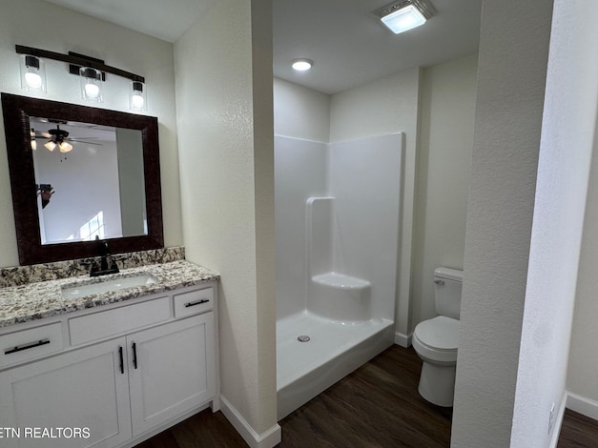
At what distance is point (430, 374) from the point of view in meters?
1.94

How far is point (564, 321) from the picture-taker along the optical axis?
1.45m

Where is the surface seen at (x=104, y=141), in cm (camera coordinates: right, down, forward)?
(-125, -53, 186)

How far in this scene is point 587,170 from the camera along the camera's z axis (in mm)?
1611

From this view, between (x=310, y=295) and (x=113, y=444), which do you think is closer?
(x=113, y=444)

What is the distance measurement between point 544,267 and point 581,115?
825 mm

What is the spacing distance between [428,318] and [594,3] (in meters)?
2.20

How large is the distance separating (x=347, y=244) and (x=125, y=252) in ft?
6.40

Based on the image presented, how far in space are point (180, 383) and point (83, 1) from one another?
2.24 m

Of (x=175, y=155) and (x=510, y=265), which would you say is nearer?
(x=510, y=265)

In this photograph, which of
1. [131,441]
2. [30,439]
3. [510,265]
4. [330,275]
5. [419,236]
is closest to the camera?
[510,265]

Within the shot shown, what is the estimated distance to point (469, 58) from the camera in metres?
2.21

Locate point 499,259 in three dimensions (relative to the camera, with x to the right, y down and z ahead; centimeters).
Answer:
(50, 9, 72)

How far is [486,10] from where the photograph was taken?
71 centimetres

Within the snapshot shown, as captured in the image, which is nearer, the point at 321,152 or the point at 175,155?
the point at 175,155

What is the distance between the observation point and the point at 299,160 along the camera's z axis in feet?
9.12

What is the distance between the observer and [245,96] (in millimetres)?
1419

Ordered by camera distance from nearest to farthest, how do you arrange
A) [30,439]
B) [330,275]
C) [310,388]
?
1. [30,439]
2. [310,388]
3. [330,275]

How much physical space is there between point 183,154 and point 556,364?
98.7 inches

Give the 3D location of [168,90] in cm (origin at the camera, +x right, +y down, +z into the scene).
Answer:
(-95, -97, 210)

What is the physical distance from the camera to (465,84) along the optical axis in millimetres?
2229

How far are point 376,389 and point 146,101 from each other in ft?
8.48

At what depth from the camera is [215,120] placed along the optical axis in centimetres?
168
